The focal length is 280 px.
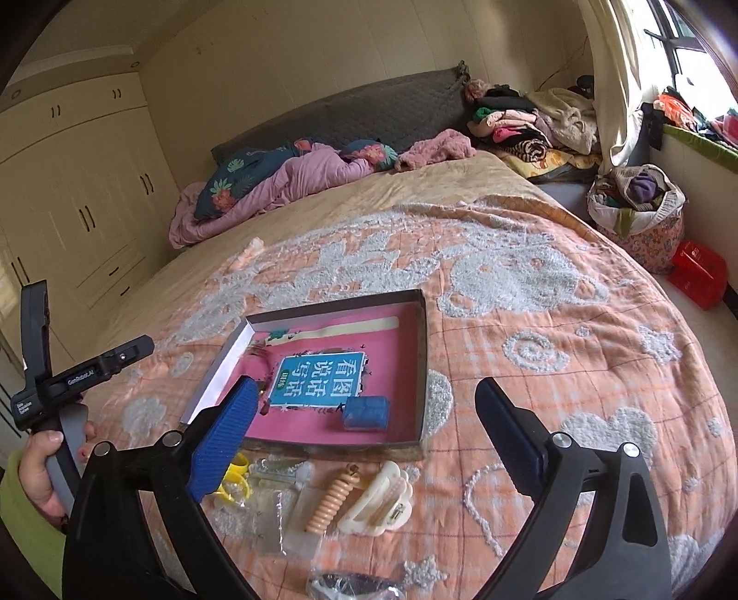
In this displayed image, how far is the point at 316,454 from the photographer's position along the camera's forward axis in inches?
9.54

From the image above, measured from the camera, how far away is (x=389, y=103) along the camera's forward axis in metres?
1.610

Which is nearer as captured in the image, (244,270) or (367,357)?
(367,357)

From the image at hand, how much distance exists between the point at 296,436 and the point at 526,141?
1.614 meters

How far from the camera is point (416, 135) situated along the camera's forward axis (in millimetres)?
1685

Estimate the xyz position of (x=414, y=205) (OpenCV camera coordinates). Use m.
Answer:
(0.132, -0.265, 0.734)

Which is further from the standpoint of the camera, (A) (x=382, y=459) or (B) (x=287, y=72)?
(B) (x=287, y=72)

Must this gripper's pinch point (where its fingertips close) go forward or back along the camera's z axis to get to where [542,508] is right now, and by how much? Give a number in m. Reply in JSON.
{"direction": "back", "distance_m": 0.087}

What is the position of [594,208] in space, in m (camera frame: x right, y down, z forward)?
(1.103, -0.457, 0.980)

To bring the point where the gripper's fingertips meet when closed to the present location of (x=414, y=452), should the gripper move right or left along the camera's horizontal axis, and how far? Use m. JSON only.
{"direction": "right", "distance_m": 0.039}

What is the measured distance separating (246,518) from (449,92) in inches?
86.98

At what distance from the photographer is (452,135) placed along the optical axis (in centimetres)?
133.9

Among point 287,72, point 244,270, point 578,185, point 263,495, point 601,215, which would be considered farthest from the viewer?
point 287,72

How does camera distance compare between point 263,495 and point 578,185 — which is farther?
point 578,185

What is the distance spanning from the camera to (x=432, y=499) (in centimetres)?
19.0

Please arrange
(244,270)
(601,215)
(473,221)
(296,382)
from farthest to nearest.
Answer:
(601,215)
(244,270)
(473,221)
(296,382)

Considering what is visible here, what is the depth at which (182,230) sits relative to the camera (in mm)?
1459

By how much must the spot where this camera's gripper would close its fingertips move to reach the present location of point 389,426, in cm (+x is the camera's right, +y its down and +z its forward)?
(2.2, 8.6, 13.2)

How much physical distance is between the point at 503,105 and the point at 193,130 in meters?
2.629

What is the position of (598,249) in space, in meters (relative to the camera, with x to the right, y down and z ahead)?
(0.407, -0.094, 0.367)

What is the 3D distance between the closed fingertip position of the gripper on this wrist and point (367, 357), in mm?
224

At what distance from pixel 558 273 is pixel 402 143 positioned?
68.07 inches

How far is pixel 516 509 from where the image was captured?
0.511 feet

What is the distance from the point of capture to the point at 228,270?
0.784m

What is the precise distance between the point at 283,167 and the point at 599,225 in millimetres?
1710

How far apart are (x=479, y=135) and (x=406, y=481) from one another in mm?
1805

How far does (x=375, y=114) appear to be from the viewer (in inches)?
65.44
